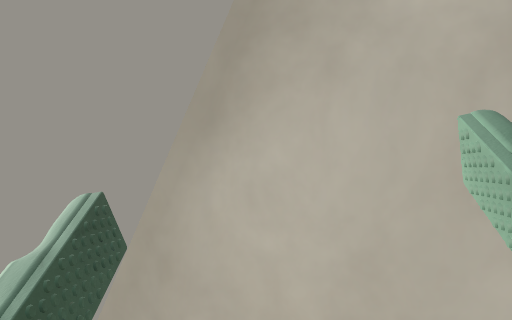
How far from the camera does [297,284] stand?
0.699 m

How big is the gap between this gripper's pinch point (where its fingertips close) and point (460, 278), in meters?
0.498

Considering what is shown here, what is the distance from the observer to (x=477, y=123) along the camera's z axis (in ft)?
0.413

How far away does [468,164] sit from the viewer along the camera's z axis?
0.426 ft

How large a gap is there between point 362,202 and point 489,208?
0.537 m

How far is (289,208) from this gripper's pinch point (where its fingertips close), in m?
0.576

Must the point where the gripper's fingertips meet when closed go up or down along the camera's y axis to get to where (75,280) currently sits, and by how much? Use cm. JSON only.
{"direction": "down", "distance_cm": 2.3}

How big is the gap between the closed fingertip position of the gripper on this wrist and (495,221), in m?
0.059

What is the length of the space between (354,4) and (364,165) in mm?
226

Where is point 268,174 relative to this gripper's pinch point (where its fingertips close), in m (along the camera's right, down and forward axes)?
(0.012, 0.014, 0.599)

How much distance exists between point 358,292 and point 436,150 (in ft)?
0.688

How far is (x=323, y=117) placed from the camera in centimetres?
69.6

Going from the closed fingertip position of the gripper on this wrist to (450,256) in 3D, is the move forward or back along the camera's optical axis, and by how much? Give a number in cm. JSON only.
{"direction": "forward", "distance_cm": 43.1}

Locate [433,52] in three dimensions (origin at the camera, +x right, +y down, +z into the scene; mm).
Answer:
(221, -134, 609)

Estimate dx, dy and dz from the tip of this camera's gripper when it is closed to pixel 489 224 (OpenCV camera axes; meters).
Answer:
(0.258, 0.065, 0.408)

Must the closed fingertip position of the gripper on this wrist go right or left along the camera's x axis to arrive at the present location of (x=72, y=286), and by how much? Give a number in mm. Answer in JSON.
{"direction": "left", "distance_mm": 53}

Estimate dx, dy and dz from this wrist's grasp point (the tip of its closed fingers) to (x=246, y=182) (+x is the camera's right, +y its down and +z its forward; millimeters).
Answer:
(-22, 27, 624)

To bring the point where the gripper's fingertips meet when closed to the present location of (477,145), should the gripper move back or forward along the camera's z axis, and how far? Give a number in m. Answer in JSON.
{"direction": "back", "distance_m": 0.027}

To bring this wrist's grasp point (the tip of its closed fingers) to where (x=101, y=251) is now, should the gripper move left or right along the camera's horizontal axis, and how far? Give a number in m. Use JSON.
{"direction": "left", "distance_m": 0.051}

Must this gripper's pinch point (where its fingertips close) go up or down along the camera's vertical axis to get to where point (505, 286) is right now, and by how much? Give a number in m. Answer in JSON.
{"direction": "down", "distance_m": 0.131}
